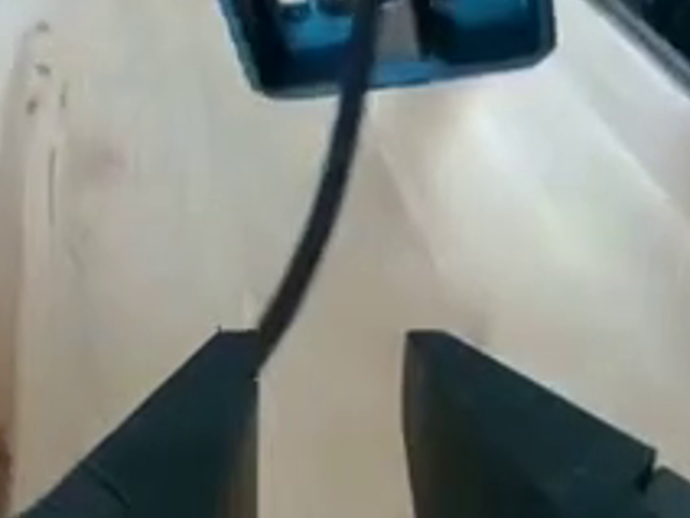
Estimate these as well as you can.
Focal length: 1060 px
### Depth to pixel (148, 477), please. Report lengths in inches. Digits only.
2.8

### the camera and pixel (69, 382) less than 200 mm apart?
Yes.

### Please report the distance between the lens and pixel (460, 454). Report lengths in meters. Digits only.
0.086

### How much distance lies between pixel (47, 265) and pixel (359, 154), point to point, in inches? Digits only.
4.2

